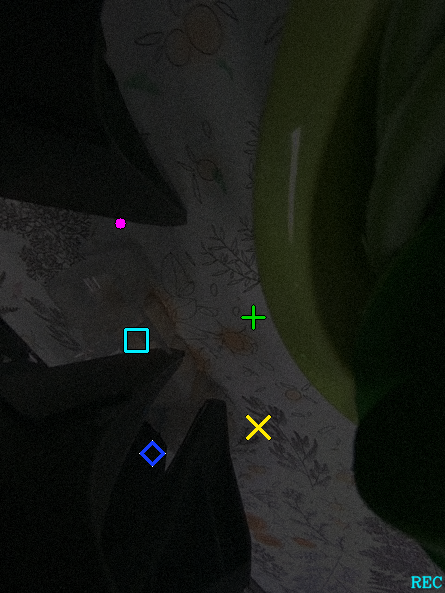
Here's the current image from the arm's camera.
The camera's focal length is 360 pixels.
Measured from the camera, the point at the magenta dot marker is 0.16 m away.
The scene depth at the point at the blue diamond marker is 0.22 m.
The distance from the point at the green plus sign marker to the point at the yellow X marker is 0.10 m.
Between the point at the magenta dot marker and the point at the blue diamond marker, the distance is 0.14 m.
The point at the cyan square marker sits 0.19 m from the camera.
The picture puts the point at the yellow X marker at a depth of 0.23 m.
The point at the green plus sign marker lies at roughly 0.17 m from the camera.
